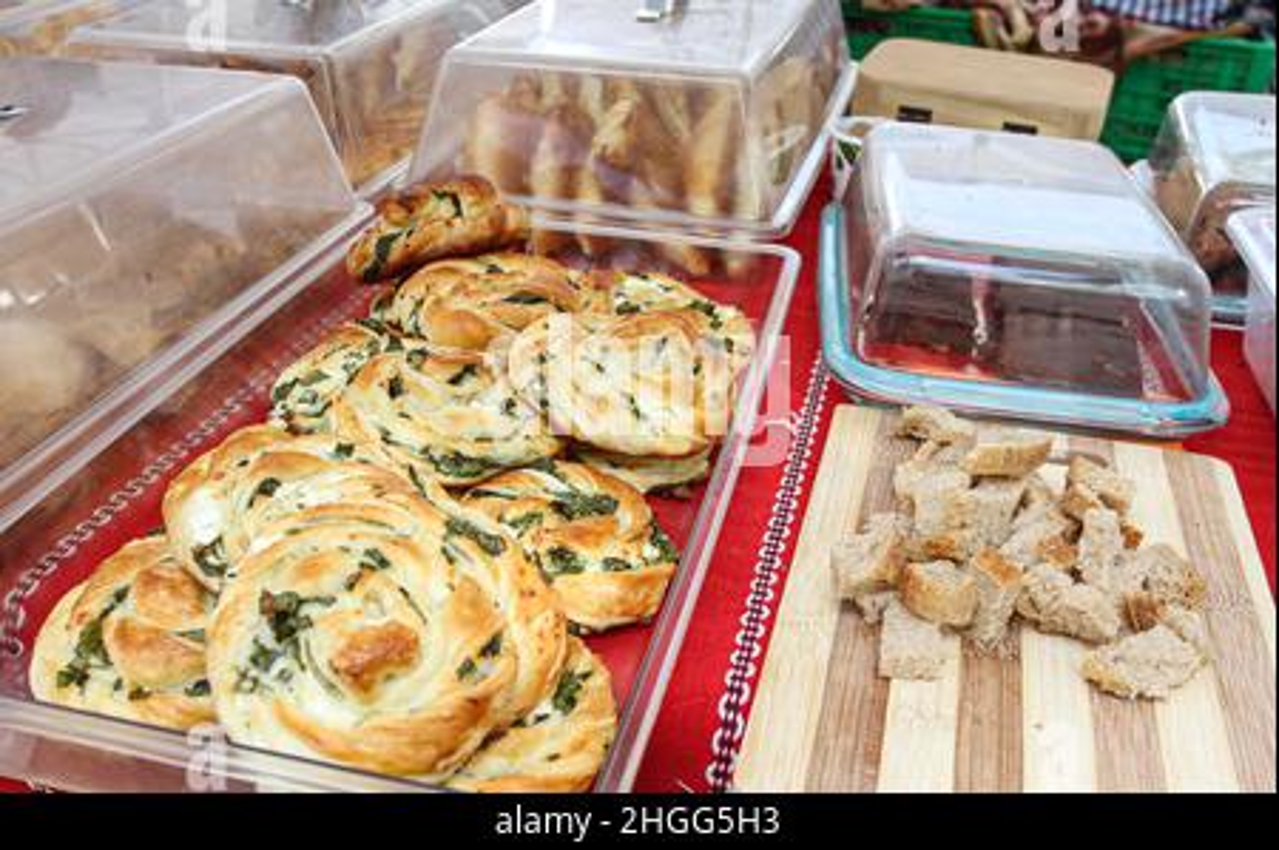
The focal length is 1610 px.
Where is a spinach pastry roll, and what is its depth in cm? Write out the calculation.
Pixel: (129, 641)
Opposite edges: (69, 706), (191, 578)
Size in the image = sqrt((191 - 69)^2 + (706 - 578)^2) = 177 px
Real size: about 7.1 cm
Depth = focal length * real size / size in the image = 1610 * 7.1 / 177 = 64.6 cm
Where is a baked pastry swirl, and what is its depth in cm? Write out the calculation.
Pixel: (362, 652)
Opposite edges: (211, 632), (515, 672)
Size in the image = sqrt((515 - 211)^2 + (672 - 632)^2) = 307 px
Real size: about 11.0 cm
Depth = focal length * real size / size in the image = 1610 * 11.0 / 307 = 57.7 cm
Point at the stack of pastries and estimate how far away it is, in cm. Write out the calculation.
Pixel: (424, 521)
Opposite edges: (169, 726), (697, 294)
Size in the image = sqrt((697 - 169)^2 + (726 - 294)^2) = 682 px
Real size: about 28.1 cm
Depth = focal length * real size / size in the image = 1610 * 28.1 / 682 = 66.3 cm
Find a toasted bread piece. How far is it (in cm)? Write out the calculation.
Pixel: (1143, 663)
Opposite edges: (1084, 672), (1203, 658)
Size in the image = sqrt((1203 - 1084)^2 + (672 - 658)^2) = 120 px
Real size: about 5.1 cm
Depth = focal length * real size / size in the image = 1610 * 5.1 / 120 = 68.4 cm
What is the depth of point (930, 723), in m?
0.662
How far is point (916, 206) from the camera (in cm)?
93.0
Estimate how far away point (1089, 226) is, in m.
0.907
